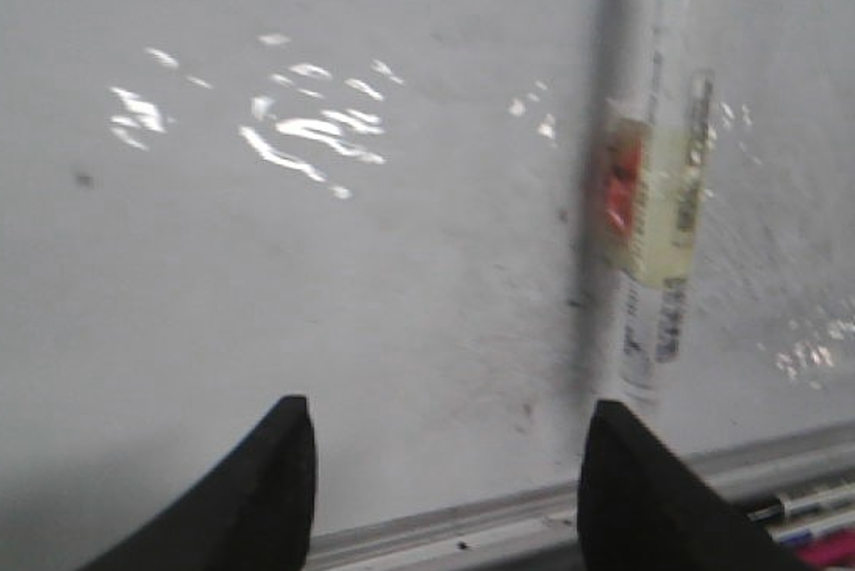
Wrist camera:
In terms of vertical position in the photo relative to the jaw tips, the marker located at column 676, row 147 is further up.
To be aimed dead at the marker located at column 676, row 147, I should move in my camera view up.
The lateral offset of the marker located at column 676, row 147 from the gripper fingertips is 5.6 cm to the right.
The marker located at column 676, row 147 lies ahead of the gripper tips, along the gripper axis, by 8.9 cm.
